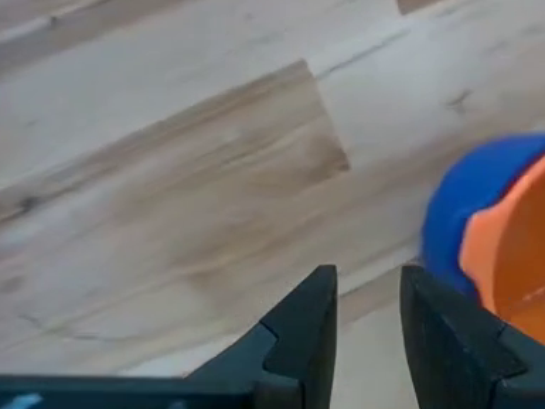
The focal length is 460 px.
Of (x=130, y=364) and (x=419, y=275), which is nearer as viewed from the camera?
(x=419, y=275)

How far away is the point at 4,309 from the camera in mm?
174

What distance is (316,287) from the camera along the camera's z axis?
90 millimetres

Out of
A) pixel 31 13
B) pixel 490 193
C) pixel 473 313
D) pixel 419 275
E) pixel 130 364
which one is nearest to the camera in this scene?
pixel 473 313

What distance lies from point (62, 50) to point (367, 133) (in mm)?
108

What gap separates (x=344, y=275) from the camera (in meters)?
0.180

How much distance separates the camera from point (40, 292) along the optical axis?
0.569 ft

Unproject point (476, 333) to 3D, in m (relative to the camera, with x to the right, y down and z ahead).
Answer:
(0.032, 0.020, 0.068)

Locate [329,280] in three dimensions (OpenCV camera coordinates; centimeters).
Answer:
(1.2, 1.6, 9.4)

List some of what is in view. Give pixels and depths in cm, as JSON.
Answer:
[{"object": "dark blue-purple cup", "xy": [452, 211], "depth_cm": 13.8}]

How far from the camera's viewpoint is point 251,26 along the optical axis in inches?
6.43

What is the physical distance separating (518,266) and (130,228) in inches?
5.86

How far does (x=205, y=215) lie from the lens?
173 millimetres

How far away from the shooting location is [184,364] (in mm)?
181

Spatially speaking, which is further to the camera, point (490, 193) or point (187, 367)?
point (187, 367)

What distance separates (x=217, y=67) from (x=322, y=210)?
6.4 cm

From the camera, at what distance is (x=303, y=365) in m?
0.061

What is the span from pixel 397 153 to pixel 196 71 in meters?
0.080
